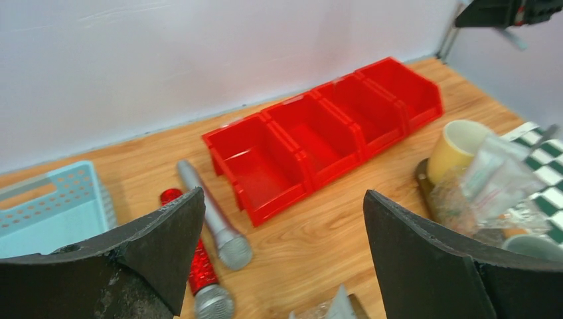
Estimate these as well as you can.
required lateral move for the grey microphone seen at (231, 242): Left.
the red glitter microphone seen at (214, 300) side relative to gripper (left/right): Left.
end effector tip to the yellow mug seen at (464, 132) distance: 0.440 m.
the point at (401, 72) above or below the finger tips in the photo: Above.
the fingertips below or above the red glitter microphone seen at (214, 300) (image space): Above.
